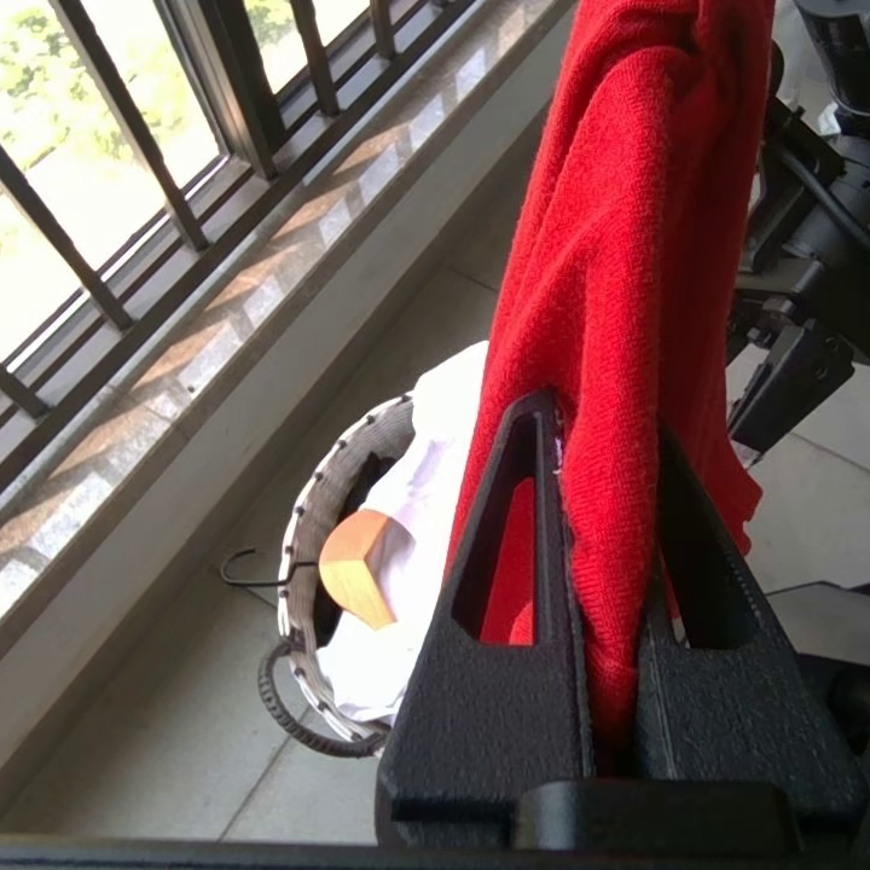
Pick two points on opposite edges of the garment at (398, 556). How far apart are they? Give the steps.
Physical size ≈ 38.0 cm
Endpoints: (348, 717), (463, 350)
Apparent size = √((463 - 348)² + (717 - 350)²) = 385 px
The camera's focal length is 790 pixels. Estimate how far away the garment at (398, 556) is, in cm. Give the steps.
Depth = focal length × physical size / apparent size = 790 × 38.0 / 385 = 78.0 cm
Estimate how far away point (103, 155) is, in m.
0.835
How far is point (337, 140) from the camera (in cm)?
105.2
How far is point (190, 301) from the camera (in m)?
0.946
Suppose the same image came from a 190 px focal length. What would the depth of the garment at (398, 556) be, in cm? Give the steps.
Depth = focal length × physical size / apparent size = 190 × 38.0 / 385 = 18.8 cm
